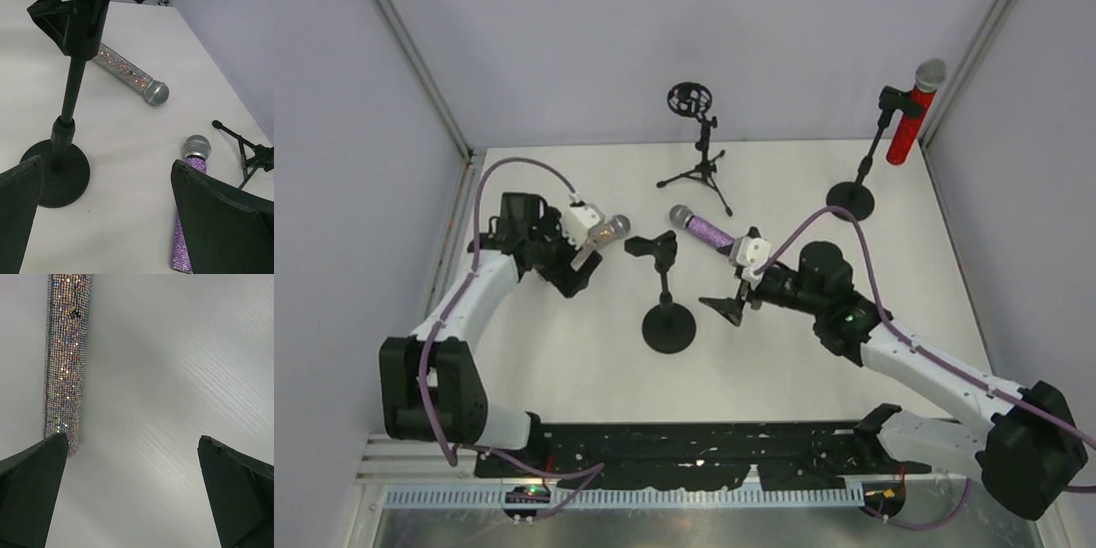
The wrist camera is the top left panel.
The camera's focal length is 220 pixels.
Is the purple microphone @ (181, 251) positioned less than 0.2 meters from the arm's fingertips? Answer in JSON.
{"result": false}
